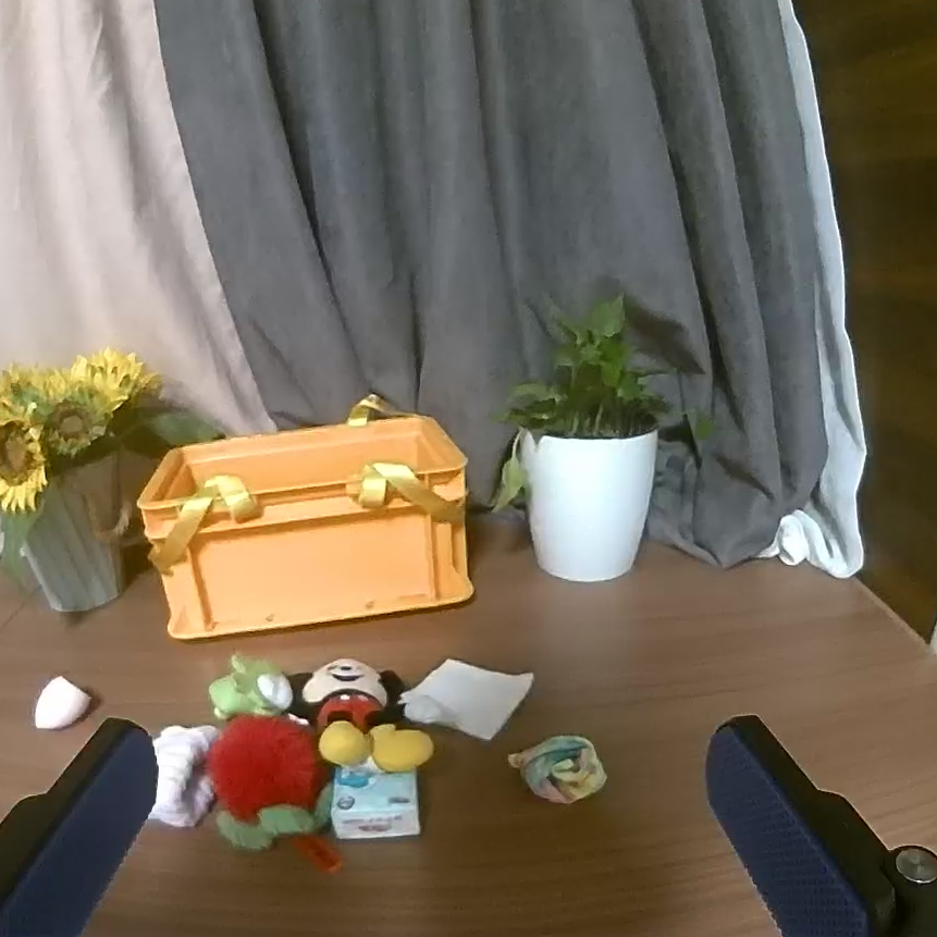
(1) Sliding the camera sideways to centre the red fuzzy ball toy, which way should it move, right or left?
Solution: Left
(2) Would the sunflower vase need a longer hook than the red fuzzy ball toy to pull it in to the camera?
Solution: Yes
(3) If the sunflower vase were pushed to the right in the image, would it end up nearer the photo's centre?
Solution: Yes
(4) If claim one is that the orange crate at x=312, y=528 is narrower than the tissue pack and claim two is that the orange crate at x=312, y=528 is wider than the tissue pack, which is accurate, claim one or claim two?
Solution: Claim two
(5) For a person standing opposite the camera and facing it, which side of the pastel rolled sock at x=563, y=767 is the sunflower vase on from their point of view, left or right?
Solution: Right
